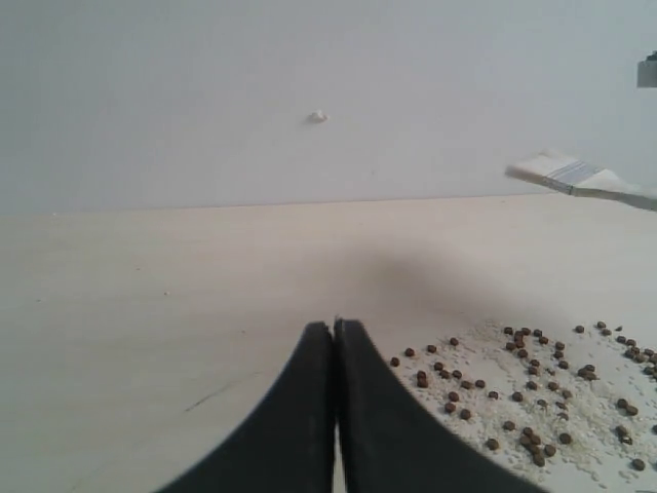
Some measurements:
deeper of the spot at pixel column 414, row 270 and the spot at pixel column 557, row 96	the spot at pixel column 557, row 96
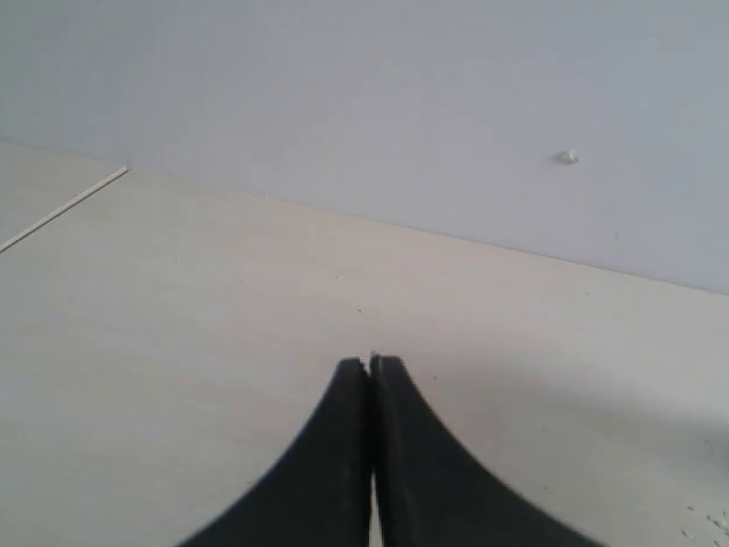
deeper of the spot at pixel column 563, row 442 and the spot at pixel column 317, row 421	the spot at pixel column 563, row 442
